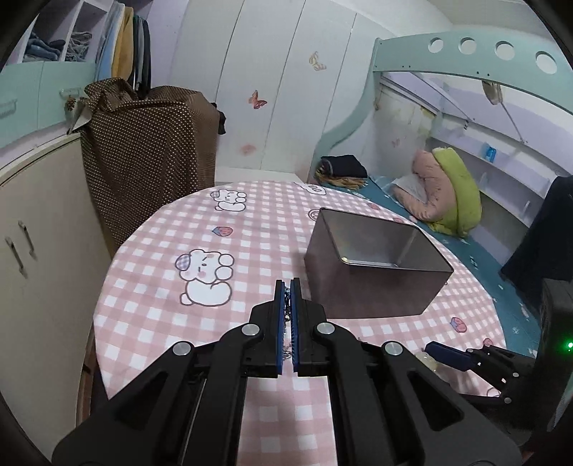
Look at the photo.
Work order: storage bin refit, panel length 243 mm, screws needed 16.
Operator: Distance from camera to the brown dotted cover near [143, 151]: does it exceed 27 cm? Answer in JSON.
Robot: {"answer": true}
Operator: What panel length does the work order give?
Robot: The work order gives a panel length of 243 mm.
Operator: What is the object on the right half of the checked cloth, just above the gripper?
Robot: A dark open-topped box
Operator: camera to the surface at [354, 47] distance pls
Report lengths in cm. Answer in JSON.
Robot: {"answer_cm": 114.1}
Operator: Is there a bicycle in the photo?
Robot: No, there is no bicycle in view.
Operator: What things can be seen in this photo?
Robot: Checked cloth, open box, pillows, folded clothes, hanging clothes, cabinets, brown dotted cover, black gripper
